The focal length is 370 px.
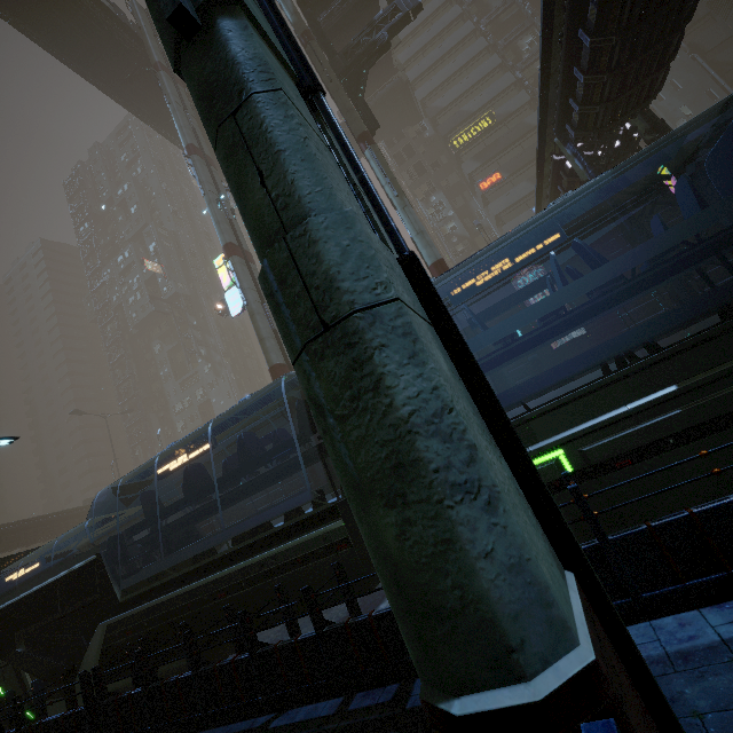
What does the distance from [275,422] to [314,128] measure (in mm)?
35263

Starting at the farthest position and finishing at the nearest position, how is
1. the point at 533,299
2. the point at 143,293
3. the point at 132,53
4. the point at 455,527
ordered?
the point at 143,293 → the point at 132,53 → the point at 533,299 → the point at 455,527

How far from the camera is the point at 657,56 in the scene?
38.0 ft

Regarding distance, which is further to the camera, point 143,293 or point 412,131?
point 143,293

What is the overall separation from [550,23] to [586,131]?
425 cm

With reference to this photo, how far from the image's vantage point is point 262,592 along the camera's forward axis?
22.4 ft

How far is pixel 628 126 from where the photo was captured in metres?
15.8

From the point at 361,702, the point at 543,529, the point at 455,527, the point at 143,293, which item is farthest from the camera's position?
the point at 143,293

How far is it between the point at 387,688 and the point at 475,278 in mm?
5647

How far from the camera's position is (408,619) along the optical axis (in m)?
1.73

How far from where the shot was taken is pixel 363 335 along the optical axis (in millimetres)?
1875

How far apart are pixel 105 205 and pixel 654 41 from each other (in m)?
92.9

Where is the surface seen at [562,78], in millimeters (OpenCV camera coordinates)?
(6796, -9965, 12680)

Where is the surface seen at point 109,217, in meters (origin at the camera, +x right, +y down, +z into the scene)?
(-52.66, -30.61, 75.06)

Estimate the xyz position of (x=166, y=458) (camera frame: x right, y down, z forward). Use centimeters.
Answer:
(-531, 245, 973)

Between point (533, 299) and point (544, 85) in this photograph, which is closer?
point (544, 85)

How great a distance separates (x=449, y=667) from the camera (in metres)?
1.57

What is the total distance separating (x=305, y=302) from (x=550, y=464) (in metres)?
4.55

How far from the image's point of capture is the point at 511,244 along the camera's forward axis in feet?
21.8

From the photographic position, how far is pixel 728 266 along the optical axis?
530 cm

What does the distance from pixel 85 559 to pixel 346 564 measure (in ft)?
23.9

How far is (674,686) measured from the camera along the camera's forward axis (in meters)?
2.66

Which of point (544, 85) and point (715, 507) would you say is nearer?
point (715, 507)
